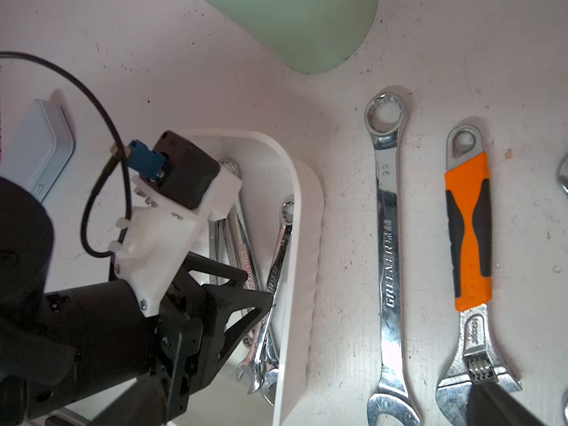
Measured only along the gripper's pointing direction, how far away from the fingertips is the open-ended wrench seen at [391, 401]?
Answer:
About 10.4 centimetres.
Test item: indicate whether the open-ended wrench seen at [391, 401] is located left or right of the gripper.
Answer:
Pretty sure it's right.
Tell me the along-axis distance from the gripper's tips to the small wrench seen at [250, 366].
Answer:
Looks like 16.2 centimetres.
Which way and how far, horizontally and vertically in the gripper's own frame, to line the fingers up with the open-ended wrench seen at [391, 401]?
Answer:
Move the gripper 5.3 centimetres right and 14.7 centimetres down.
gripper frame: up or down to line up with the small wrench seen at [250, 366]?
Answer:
For pointing at the small wrench seen at [250, 366], the required vertical shift in the tool frame is down.
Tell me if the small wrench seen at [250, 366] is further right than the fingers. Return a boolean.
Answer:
false
